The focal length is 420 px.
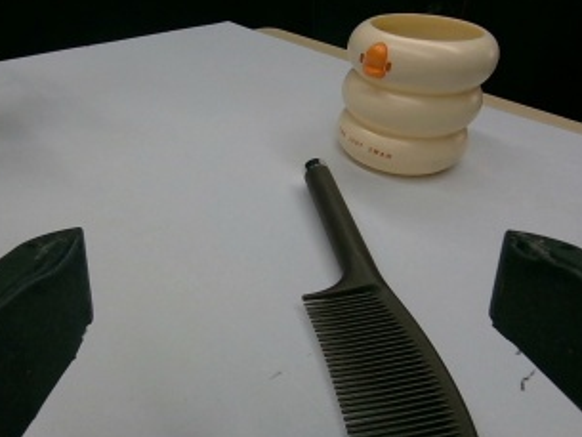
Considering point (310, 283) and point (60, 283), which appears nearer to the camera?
point (60, 283)

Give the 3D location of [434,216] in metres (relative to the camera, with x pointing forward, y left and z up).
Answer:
(0.291, -0.096, 0.001)

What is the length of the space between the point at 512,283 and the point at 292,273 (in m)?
0.16

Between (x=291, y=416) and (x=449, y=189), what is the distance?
8.38 inches

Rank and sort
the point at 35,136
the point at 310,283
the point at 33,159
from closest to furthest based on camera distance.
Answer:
the point at 310,283, the point at 33,159, the point at 35,136

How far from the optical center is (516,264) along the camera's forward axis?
0.09 metres

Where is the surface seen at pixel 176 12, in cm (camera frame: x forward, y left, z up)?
(115.8, 32.8, 59.1)

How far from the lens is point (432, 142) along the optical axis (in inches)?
12.10

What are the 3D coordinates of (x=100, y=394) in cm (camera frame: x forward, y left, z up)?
(17.2, 8.2, -7.6)

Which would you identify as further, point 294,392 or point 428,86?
point 428,86

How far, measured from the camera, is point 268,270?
23.9cm

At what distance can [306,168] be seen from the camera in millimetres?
294

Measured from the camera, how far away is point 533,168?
35.1cm

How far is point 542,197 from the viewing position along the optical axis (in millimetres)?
318

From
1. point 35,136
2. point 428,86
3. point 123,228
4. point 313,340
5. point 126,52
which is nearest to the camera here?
point 313,340

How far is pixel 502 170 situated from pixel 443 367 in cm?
21.5

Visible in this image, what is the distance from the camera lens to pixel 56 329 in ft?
0.23

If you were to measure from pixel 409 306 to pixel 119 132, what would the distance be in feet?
0.93

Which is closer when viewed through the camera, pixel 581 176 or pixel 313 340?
pixel 313 340

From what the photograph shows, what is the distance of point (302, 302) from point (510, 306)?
0.14 metres

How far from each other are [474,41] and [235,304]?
0.23 metres

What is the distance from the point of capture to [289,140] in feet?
1.20

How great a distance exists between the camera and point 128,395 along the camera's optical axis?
17.3 cm
